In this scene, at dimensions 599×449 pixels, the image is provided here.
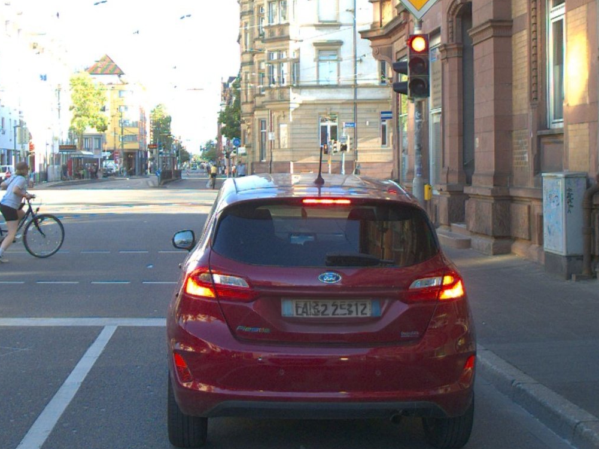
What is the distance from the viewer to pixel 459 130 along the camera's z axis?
1803cm

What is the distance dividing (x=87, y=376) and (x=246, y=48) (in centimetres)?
7256

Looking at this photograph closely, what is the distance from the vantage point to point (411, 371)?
4868mm

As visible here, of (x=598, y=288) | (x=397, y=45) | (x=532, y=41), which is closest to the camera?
(x=598, y=288)

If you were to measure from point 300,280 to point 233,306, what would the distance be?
361mm

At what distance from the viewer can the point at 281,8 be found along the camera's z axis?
6307 centimetres

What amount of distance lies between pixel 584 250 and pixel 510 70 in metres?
4.11

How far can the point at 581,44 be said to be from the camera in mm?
12472

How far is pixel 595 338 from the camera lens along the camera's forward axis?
8.36 metres

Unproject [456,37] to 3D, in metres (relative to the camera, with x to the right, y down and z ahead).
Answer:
(2.94, -3.33, 17.95)

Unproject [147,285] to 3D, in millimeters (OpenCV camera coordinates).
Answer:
(-1971, 753, 12570)

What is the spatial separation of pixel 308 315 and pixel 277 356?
248 mm

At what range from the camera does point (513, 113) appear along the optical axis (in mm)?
15276

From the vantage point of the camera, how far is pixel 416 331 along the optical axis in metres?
4.93

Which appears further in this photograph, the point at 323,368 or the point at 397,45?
the point at 397,45

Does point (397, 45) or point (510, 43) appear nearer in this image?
point (510, 43)

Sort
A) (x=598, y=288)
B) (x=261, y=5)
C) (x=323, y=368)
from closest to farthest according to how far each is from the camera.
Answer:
(x=323, y=368) → (x=598, y=288) → (x=261, y=5)

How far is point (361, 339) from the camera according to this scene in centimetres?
490

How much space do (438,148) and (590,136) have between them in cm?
840

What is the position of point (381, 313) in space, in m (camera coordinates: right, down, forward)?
(0.42, 0.43, 4.96)

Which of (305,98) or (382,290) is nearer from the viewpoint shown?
(382,290)

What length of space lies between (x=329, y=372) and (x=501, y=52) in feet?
37.2

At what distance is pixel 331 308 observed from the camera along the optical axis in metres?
4.87
